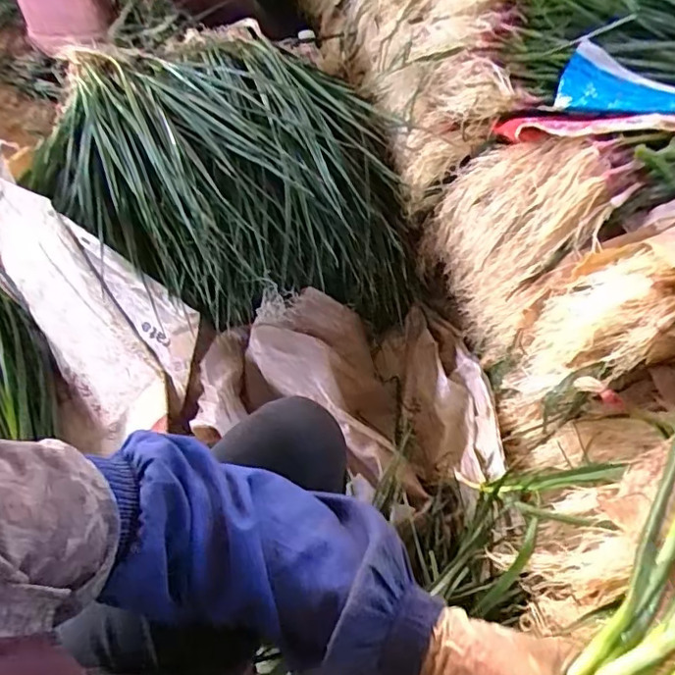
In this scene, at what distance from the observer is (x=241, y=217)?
840 mm

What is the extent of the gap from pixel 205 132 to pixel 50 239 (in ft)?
0.965

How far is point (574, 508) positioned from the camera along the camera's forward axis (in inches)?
21.69

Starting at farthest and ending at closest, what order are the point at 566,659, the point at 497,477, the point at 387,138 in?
the point at 387,138 → the point at 497,477 → the point at 566,659

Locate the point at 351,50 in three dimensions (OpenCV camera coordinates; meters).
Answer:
(0.030, -0.597, 1.191)

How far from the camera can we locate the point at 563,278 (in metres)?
0.677

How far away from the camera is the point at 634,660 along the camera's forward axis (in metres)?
0.322

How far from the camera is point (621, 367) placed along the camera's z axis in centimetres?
58.3

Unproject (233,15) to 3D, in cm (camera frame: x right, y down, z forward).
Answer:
(-22.0, -67.8, 120.4)

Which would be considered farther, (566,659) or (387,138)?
(387,138)

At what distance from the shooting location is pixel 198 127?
90.8 cm

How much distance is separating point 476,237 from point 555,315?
17.7 cm

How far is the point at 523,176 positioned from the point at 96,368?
70.8 cm

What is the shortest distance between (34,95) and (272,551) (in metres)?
1.546

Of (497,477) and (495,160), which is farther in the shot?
(495,160)

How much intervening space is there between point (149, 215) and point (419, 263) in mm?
428

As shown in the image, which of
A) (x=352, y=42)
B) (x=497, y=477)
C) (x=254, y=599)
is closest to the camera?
(x=254, y=599)

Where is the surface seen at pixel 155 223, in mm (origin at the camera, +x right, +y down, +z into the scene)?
(-281, -176, 883)

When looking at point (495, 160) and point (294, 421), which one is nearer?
point (294, 421)

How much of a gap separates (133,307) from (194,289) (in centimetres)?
11.6

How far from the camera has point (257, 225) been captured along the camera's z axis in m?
0.847

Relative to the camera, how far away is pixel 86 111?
3.141 ft

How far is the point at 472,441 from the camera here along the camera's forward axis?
0.773 meters
